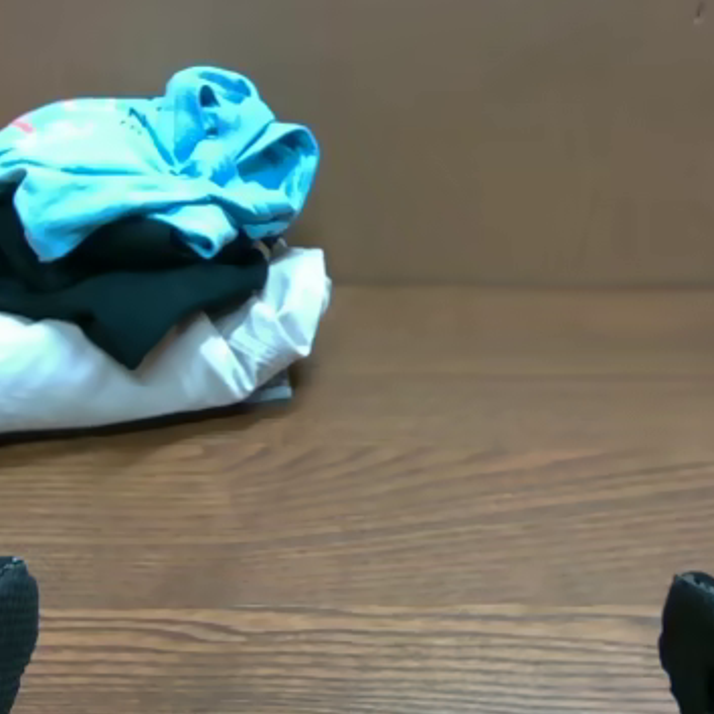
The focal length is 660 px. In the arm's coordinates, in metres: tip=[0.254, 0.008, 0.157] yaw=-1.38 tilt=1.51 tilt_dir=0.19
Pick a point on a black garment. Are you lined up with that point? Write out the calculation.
Black garment: at (134, 282)
Where the gripper would land if lowered straight down: below the picture
Offset right in the picture ~ -0.120 m
Offset up in the picture ~ 0.275 m
Picture right, in the arm's axes = (cos(yaw), sin(yaw)) = (cos(-1.38), sin(-1.38)) = (0.190, -0.982)
Picture up, in the arm's axes = (-sin(yaw), cos(yaw)) = (0.982, 0.190)
Move = offset right * picture right + offset up * picture up = -0.120 * (0.190, -0.982) + 0.275 * (0.982, 0.190) = (0.247, 0.170) m
Target = tip + move = (0.254, 0.008) + (0.247, 0.170) = (0.501, 0.178) m
Distance to move = sqrt(0.247**2 + 0.170**2) = 0.300 m
Lined up (within 0.02 m)? 0.300 >= 0.02, so no
